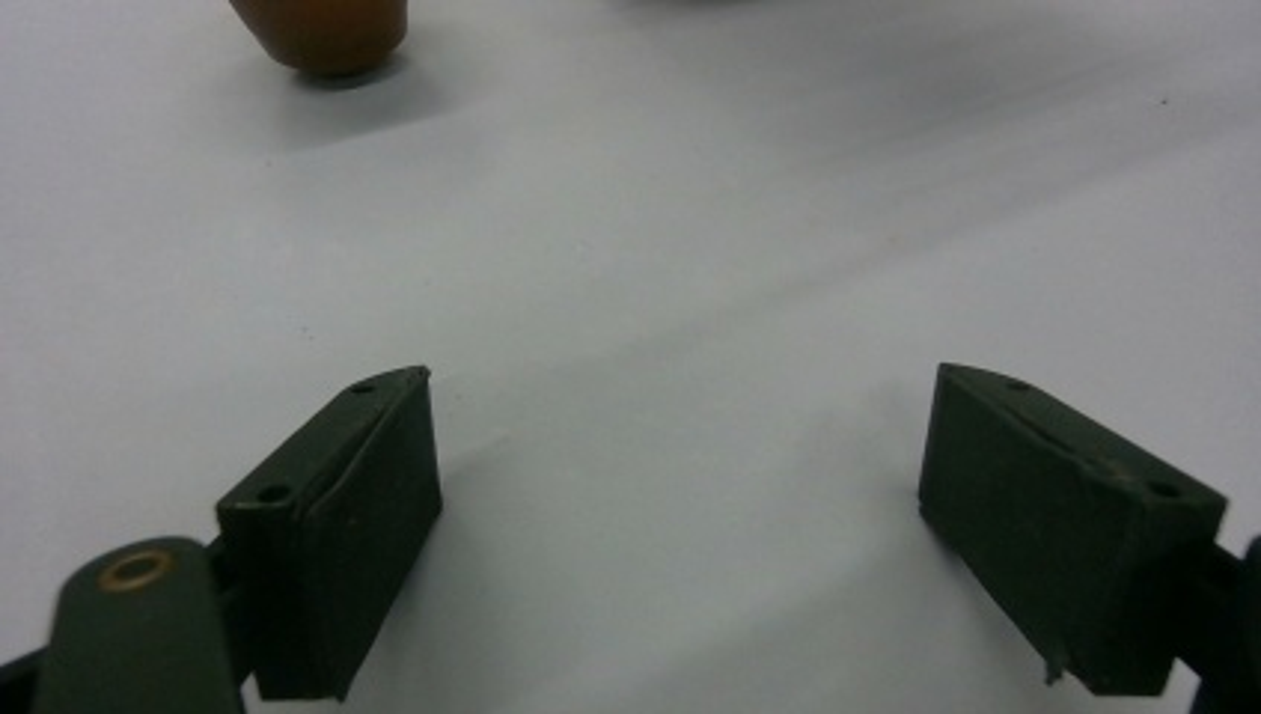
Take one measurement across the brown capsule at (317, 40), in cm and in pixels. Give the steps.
Real span ≈ 3.4 cm
Opposite edges: (257, 40), (402, 40)
Span in the image = 402 - 257 = 145 px
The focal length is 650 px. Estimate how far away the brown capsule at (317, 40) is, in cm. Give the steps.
Depth = focal length * real span / span in the image = 650 * 3.4 / 145 = 15.2 cm
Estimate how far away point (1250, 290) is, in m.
0.132
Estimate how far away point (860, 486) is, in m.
0.103
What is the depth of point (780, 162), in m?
0.155
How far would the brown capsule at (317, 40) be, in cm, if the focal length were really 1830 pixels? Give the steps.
Depth = focal length * real span / span in the image = 1830 * 3.4 / 145 = 42.9 cm
